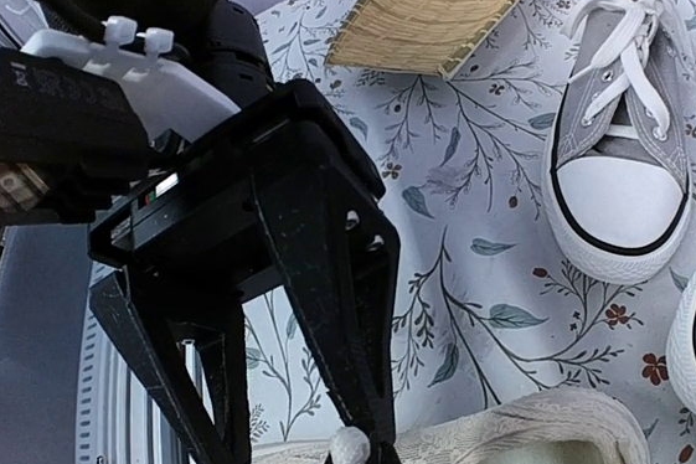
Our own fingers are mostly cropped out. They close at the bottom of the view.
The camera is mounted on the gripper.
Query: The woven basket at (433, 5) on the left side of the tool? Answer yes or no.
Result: No
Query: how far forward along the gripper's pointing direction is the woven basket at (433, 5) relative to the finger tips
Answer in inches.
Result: Roughly 14.3 inches
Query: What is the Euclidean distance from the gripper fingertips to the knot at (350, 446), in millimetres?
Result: Roughly 13 millimetres
